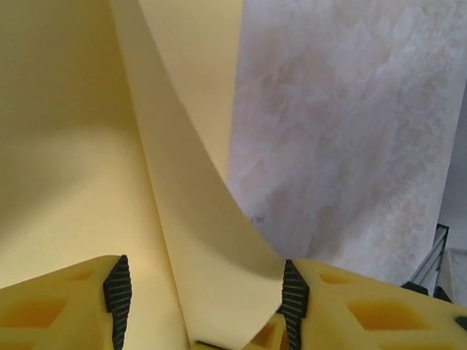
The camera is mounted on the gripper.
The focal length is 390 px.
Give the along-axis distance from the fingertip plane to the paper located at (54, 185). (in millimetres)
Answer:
23
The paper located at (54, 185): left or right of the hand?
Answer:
left
